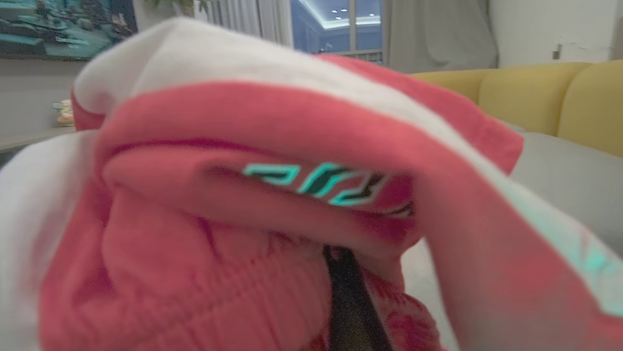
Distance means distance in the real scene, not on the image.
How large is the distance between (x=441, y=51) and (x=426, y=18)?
374 mm

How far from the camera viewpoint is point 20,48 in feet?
5.135

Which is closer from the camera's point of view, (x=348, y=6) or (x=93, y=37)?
(x=93, y=37)

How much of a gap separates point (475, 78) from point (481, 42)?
761mm

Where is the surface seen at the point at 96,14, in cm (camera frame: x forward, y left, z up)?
(200.9, 140.0, 104.8)

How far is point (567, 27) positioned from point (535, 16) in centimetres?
45.2

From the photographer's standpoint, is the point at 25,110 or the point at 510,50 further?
the point at 510,50

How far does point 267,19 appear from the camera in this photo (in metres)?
3.511

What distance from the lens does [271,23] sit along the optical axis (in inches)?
138.83

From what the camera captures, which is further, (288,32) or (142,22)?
(288,32)

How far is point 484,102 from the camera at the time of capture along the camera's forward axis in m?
2.419

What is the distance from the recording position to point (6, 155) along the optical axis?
50.85 inches

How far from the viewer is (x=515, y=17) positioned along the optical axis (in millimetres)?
2581

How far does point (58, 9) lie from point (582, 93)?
8.954ft

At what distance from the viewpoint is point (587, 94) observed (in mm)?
1313

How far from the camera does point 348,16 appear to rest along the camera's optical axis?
11.943 feet

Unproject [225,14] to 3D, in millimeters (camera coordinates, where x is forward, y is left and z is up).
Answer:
(3408, 938, 1743)
